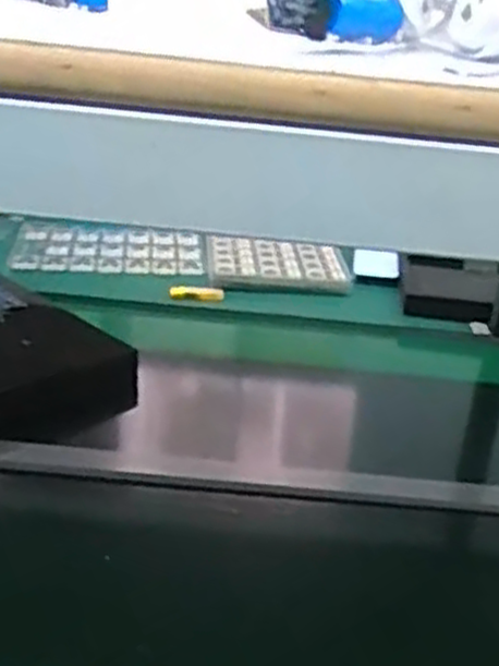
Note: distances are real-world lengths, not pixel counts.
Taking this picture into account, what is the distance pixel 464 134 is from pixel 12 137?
0.552 feet

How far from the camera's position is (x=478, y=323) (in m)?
1.316

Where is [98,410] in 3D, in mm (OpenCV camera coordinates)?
(-184, 95, 1019)

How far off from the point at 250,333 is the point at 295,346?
0.255ft

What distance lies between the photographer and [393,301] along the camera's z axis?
1.390 metres

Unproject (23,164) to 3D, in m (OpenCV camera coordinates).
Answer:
(-0.090, -0.067, 0.344)

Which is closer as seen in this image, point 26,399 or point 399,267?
point 26,399

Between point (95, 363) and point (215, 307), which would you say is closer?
point (95, 363)

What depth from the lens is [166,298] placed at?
4.442ft

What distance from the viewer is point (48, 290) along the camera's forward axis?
132.7 cm

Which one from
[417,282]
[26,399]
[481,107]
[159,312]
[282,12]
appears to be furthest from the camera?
[417,282]

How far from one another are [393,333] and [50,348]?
1.869ft

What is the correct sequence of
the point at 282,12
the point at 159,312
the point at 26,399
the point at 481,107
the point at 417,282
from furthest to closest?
the point at 417,282
the point at 159,312
the point at 26,399
the point at 282,12
the point at 481,107

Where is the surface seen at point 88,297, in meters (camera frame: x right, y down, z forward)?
(-0.252, -0.055, 1.331)

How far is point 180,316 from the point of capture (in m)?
1.350

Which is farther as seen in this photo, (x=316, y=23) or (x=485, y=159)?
(x=316, y=23)

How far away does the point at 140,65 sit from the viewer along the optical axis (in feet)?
0.975

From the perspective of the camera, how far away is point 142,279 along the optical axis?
138.0 centimetres

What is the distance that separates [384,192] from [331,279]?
3.591 ft

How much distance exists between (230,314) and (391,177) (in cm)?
102.9

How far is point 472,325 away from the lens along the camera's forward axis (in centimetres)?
131.7

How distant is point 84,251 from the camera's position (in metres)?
1.494

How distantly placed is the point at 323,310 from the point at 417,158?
1.066 meters
